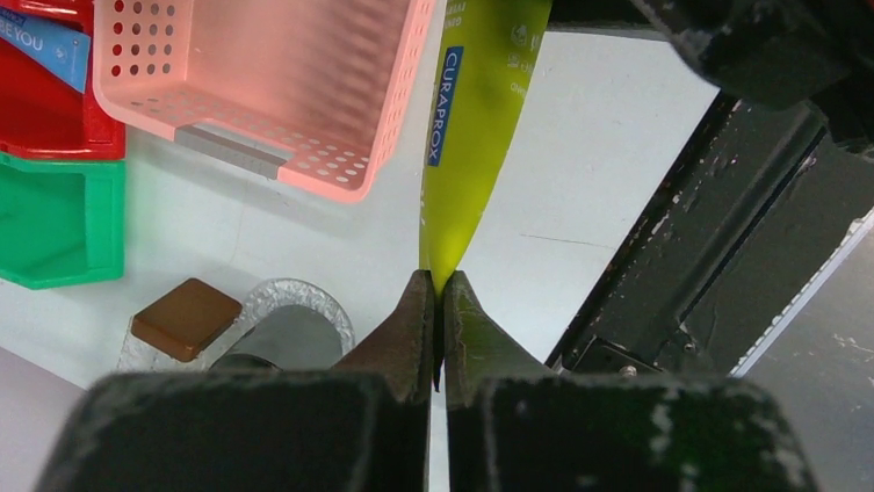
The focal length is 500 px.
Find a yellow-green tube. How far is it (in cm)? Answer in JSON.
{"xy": [495, 15], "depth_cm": 12.5}
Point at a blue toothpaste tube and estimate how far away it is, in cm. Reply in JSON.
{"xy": [57, 45], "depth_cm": 38.1}
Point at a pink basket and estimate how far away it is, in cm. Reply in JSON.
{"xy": [259, 28], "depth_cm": 39.1}
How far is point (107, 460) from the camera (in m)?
0.031
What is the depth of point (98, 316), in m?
0.533
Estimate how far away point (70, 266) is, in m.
0.453
